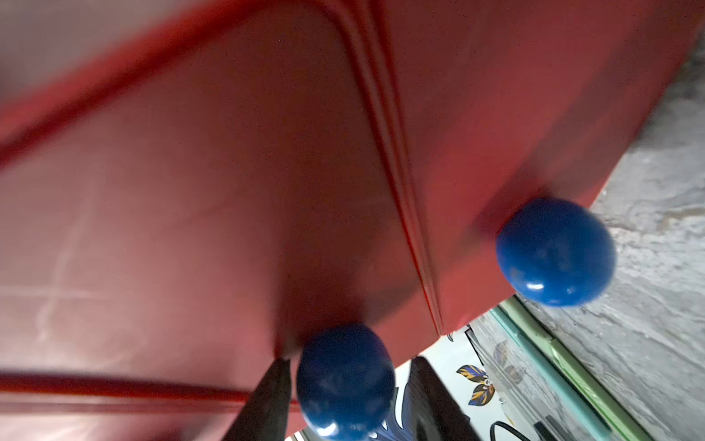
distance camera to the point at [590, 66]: 6 cm
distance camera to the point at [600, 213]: 12 cm
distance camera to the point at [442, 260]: 10 cm
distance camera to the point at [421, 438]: 9 cm
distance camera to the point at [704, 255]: 9 cm
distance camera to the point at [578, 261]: 8 cm
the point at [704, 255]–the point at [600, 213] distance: 3 cm
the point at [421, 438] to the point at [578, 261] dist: 6 cm
